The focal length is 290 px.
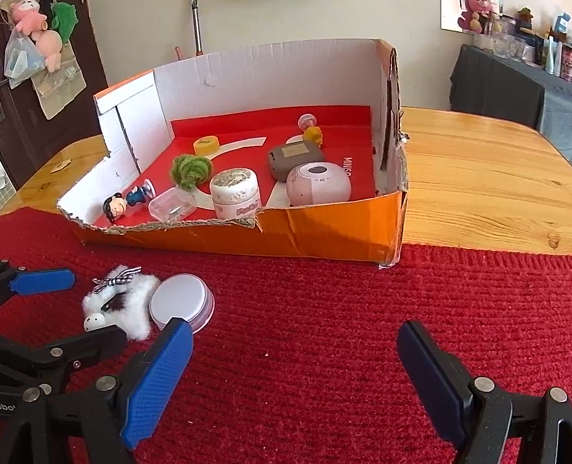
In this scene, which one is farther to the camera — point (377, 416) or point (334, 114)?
point (334, 114)

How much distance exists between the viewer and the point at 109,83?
135.2 cm

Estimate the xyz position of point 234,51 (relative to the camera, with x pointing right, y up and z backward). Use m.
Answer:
(-0.060, 0.208, -0.288)

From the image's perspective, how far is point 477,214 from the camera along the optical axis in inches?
7.90

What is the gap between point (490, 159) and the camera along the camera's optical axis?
0.263 metres

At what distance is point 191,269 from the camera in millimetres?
191

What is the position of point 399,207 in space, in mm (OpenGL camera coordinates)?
(57, 13, -141)

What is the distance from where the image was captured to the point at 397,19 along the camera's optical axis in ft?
2.981

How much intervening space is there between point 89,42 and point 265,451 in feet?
6.196

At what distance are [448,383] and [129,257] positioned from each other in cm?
22.4

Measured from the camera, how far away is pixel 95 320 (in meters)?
0.140

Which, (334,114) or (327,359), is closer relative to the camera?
(327,359)

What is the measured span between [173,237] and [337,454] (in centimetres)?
15.1

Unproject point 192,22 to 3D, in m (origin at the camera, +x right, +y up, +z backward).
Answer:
(-0.439, 0.983, -1.064)

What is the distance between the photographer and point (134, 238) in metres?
0.191

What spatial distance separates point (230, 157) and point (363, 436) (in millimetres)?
279

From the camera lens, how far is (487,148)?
28.1cm

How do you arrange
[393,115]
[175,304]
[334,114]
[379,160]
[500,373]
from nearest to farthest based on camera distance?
[500,373]
[175,304]
[393,115]
[379,160]
[334,114]

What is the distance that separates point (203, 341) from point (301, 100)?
272mm

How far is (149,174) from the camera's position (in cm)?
30.6

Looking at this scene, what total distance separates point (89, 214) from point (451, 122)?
45.1 cm

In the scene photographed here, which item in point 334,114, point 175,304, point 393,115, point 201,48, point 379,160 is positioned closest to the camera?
point 175,304

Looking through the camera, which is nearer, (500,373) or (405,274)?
(500,373)
